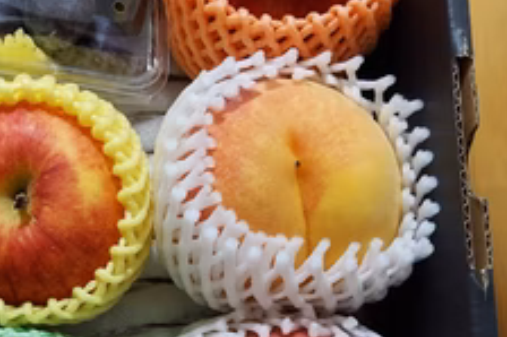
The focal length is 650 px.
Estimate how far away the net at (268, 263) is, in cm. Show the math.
Opposite edges: (153, 182), (437, 182)
Real span ≈ 12.5 cm
Span in the image = 437 - 153 = 284 px
Distance from the camera = focal length × real span / span in the image = 650 × 12.5 / 284 = 28.6 cm
